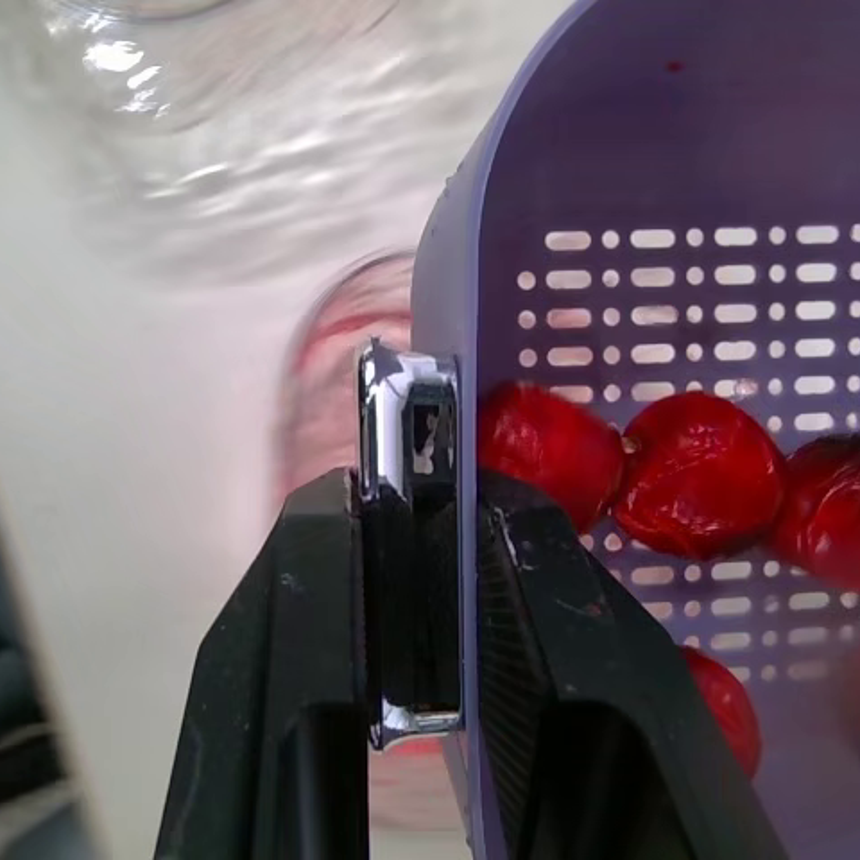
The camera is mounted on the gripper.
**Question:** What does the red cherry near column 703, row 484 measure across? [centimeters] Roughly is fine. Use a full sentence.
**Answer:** For the red cherry near column 703, row 484, the width is 3 centimeters.

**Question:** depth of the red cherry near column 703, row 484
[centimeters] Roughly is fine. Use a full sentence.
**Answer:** The red cherry near column 703, row 484 appears at a camera distance of 12 centimeters.

